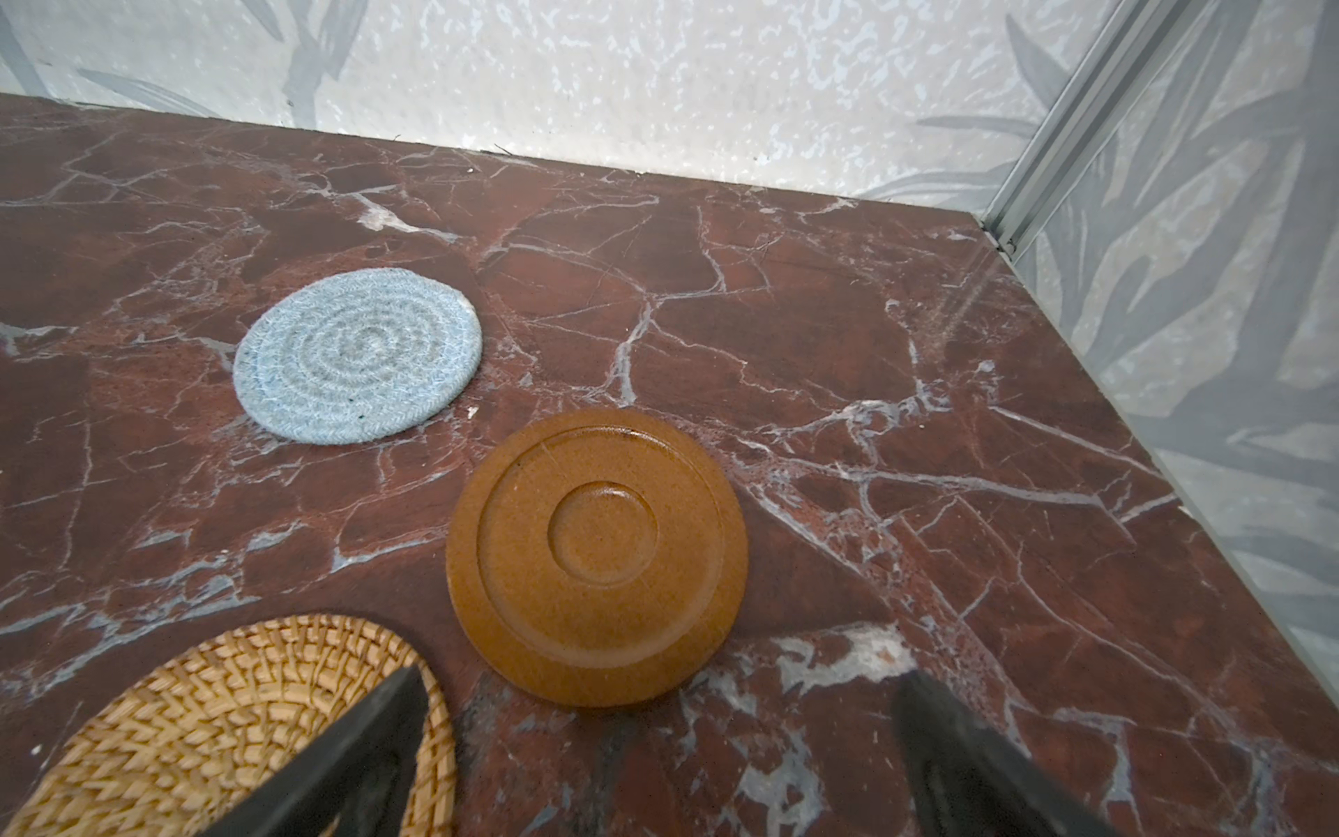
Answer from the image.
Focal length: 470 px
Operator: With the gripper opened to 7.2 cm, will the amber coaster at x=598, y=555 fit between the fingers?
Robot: nope
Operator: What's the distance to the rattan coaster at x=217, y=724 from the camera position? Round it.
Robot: The depth is 13 cm.
